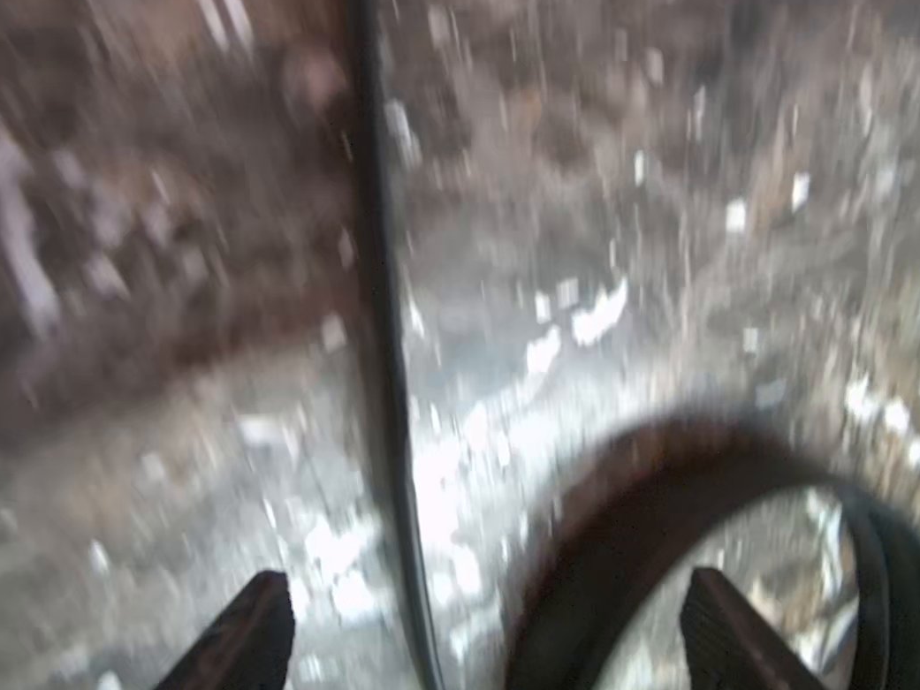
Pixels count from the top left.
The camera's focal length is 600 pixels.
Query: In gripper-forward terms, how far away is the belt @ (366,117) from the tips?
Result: 90mm.
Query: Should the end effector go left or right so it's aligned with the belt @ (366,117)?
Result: Left.
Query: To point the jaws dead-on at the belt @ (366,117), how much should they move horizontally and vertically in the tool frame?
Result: Left by 30mm, up by 51mm.
